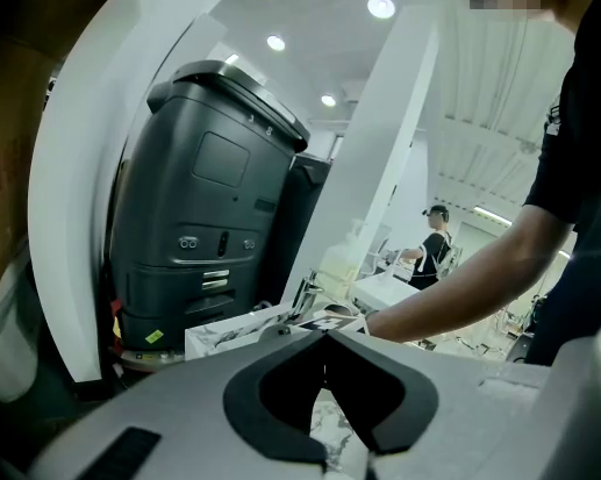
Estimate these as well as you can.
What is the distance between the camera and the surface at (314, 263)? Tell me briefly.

Around 29.8 in.

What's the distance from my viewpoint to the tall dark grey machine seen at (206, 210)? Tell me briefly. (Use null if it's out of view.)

19.4 in.

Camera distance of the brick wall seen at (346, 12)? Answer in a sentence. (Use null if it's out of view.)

null

